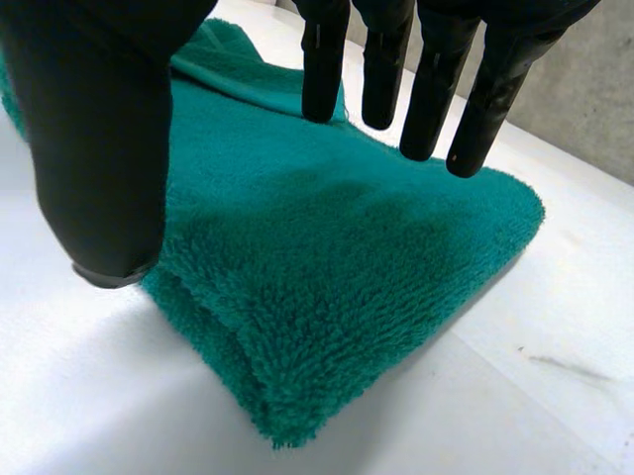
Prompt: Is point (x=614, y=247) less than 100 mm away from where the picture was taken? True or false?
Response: false

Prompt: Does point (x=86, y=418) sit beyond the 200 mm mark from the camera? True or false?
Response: false

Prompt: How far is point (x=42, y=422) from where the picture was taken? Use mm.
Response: The depth of point (x=42, y=422) is 107 mm.

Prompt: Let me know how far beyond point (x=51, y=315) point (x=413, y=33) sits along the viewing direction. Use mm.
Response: From the viewpoint, point (x=413, y=33) is farther than point (x=51, y=315) by approximately 569 mm.

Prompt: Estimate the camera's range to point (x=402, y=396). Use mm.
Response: The image puts point (x=402, y=396) at a depth of 140 mm.

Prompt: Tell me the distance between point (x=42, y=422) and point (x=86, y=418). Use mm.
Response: A straight line from point (x=42, y=422) to point (x=86, y=418) would be 11 mm long.

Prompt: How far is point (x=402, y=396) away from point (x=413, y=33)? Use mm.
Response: Between point (x=402, y=396) and point (x=413, y=33), the distance is 718 mm.

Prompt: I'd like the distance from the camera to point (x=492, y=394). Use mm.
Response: The image puts point (x=492, y=394) at a depth of 154 mm.

